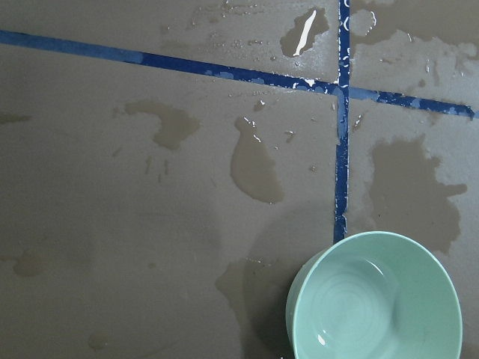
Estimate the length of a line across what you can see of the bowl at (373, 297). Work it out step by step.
True size: about 11.3 cm
Opposite edges: (288, 295), (456, 295)
Size in the image = 456 - 288 = 168 px
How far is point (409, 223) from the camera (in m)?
0.28
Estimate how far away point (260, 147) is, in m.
0.26
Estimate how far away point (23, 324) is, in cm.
21.6
